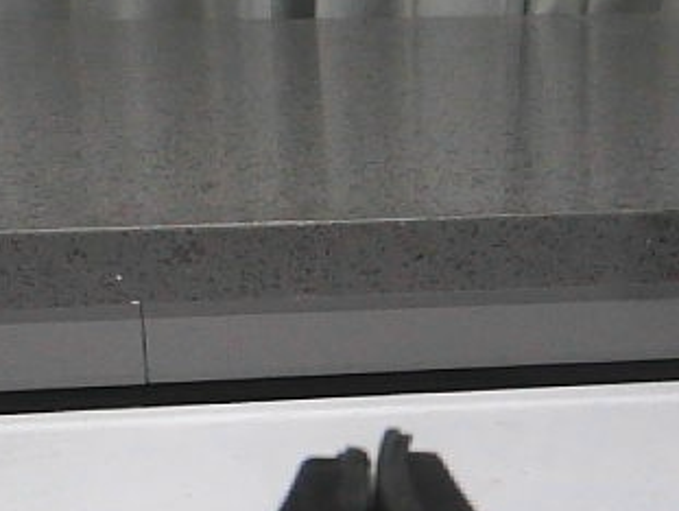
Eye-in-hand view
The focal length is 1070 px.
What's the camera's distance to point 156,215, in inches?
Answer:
20.4 in
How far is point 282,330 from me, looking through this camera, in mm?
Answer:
535 mm
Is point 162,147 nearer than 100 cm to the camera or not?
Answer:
yes
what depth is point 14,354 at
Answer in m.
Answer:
0.533 m
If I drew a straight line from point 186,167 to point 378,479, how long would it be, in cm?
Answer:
49.7 cm
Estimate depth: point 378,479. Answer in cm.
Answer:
11.4 cm
